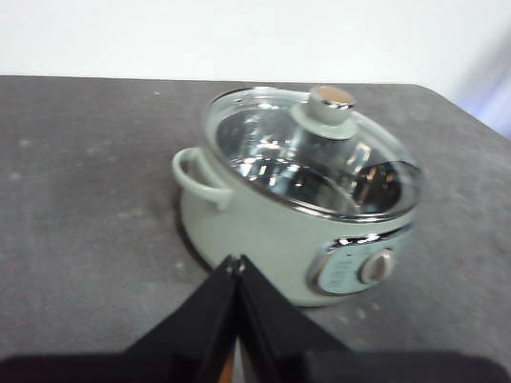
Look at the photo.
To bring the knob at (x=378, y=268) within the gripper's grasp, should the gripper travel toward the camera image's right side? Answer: yes
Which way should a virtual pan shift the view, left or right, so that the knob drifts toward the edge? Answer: left
